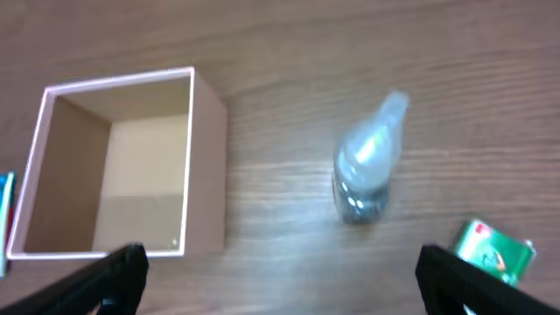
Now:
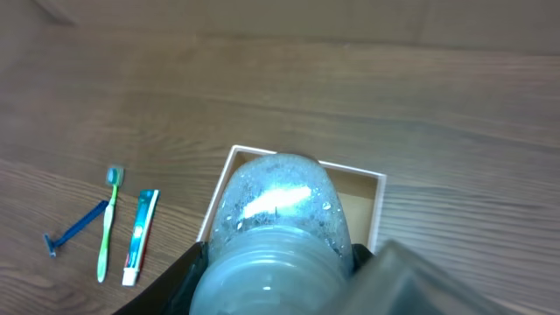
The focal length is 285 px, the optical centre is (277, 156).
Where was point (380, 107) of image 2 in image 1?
[225, 21]
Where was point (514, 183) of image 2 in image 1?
[352, 55]
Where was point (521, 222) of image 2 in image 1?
[361, 88]
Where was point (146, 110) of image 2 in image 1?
out of view
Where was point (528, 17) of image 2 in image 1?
out of view
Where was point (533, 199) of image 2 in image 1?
[369, 64]
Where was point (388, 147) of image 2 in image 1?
[238, 56]
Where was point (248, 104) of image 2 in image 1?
[96, 56]
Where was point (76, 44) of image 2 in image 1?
out of view
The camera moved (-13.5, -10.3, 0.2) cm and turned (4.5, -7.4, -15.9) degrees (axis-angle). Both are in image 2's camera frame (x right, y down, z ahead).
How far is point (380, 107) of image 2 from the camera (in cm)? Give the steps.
In image 1: (225, 21)
Lens distortion: small
With the camera's turn undone = (225, 21) rotated by (-4.5, 7.4, 15.9) degrees = (297, 44)
Shift in x = 297 - 380 = -83 px
Pixels from centre = 297 - 277 = 20 px
Depth = (focal length * move right - pixels from centre * move ahead) / shift = (285 * (-13.5) - 20 * 0.2) / (-83) = (-3847.5 - 4) / (-83) = -3851.5 / (-83) = 46.4 cm
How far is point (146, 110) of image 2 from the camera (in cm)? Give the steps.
In image 1: out of view, so can't triangulate
Depth by eye: about 56.3 cm
